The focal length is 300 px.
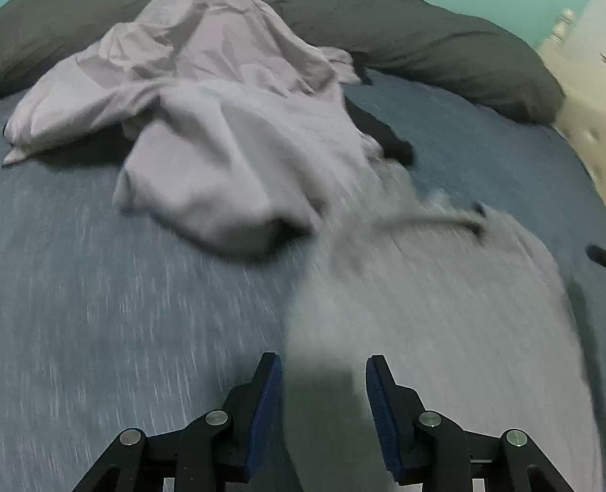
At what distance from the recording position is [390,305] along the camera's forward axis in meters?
0.219

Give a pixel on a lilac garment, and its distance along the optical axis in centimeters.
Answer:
[206,113], 19.2 centimeters

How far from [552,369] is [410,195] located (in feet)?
0.824

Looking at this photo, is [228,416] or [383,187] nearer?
[228,416]

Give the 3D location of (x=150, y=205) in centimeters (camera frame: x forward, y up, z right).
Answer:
(22.8, 3.7, -12.9)

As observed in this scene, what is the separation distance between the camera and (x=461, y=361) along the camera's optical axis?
202mm

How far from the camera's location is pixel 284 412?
16.0 cm

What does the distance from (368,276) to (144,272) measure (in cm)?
17.4

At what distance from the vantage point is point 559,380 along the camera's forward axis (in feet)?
0.651

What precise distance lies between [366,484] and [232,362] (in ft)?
0.388

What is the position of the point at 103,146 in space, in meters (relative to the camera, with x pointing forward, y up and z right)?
(0.273, 0.121, -0.228)

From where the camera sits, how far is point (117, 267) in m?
0.196

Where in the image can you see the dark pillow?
(418, 26)

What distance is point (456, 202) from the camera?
0.344m

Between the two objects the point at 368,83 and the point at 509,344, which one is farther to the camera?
the point at 368,83

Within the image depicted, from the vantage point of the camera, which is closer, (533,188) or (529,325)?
(529,325)

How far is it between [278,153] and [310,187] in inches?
1.69

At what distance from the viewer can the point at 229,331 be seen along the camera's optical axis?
188 mm

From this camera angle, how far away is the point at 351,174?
0.862 feet
